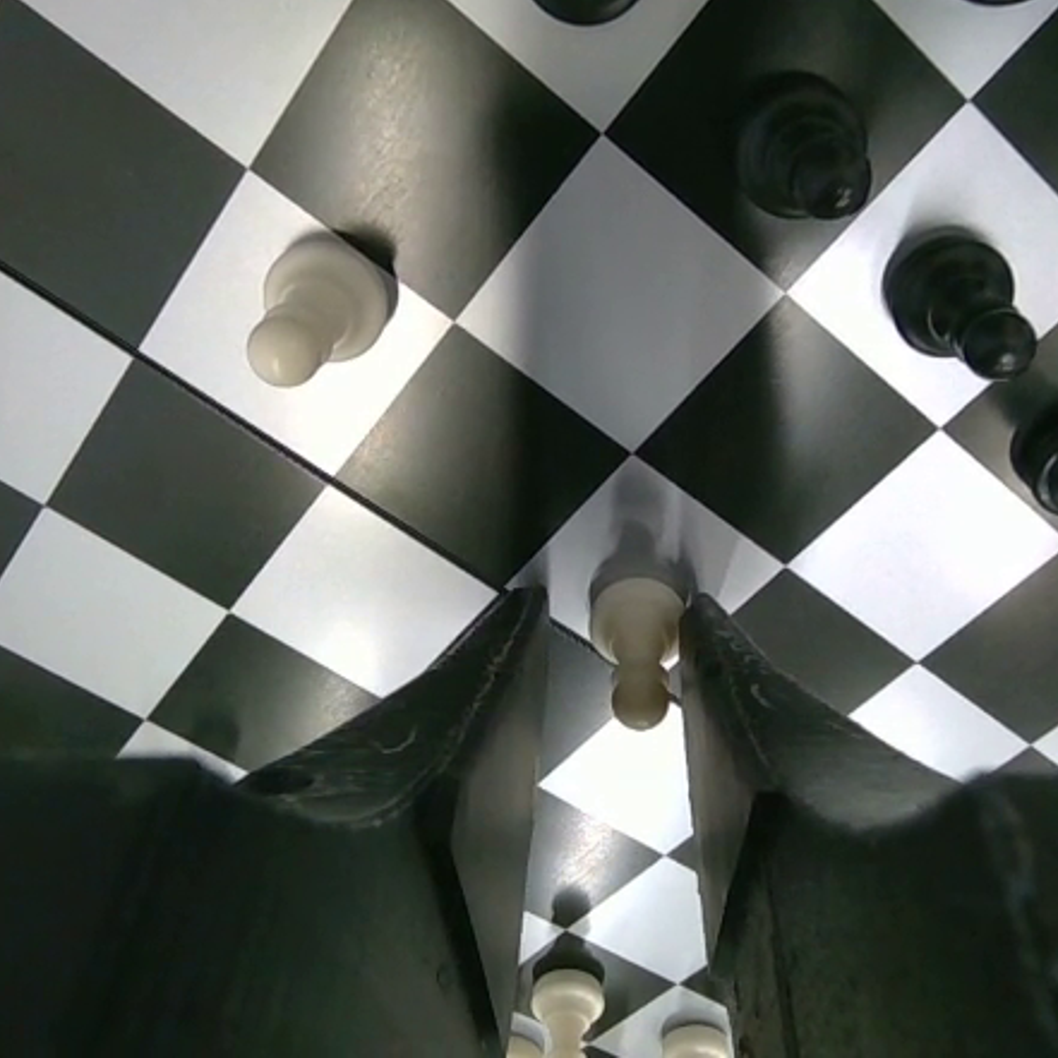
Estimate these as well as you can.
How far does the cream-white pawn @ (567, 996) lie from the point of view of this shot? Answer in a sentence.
I'd estimate 7.9 inches.
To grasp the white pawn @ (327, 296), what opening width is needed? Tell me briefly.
Looks like 0.6 inches.
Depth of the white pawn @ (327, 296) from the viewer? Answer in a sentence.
It's about 4.5 inches away.
